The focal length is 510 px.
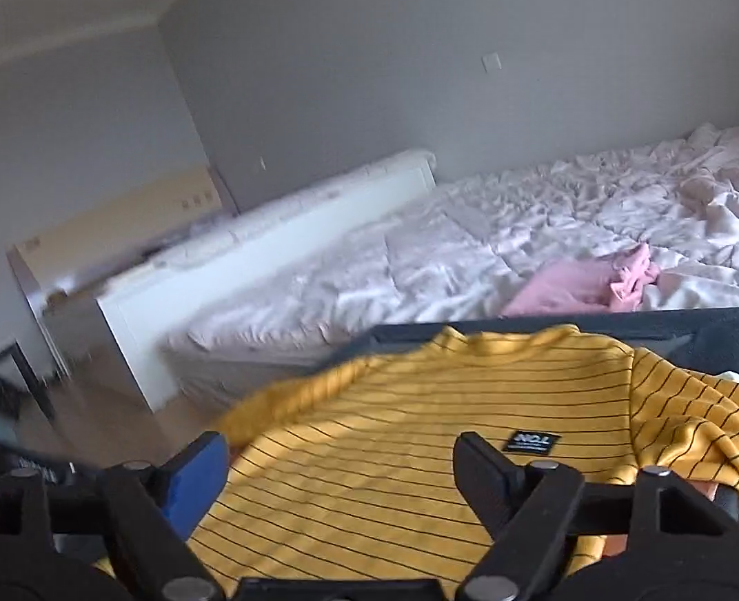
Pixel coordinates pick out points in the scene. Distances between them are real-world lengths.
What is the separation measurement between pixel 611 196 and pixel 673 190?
0.191 m

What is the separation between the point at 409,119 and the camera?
253.0 centimetres

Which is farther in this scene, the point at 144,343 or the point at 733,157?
the point at 144,343

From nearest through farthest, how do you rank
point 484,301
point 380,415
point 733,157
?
1. point 380,415
2. point 484,301
3. point 733,157

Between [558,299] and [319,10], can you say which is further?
[319,10]

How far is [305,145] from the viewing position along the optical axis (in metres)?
3.041

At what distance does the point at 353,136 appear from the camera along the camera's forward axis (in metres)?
2.790

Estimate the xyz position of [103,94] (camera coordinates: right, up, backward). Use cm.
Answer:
(-192.9, 153.8, -316.5)

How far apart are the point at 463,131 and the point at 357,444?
2248mm

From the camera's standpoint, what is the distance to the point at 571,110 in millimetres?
1994

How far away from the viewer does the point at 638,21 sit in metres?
1.606

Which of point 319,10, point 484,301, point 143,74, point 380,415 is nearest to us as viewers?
point 380,415

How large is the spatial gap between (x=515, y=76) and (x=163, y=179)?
100.73 inches

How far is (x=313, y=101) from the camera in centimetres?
286.2

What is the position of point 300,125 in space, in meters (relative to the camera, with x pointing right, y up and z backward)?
(-0.412, 1.078, -3.004)

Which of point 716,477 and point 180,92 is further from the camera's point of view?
point 180,92

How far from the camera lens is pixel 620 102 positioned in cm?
183.4

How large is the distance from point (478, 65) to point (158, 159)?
2433 millimetres

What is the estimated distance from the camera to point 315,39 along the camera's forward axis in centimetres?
265.3

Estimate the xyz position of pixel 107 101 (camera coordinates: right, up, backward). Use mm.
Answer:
(-1898, 1484, -3187)

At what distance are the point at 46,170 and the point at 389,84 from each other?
2340mm

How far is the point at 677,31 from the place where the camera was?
1.518 meters

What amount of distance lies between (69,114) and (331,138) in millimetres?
1932
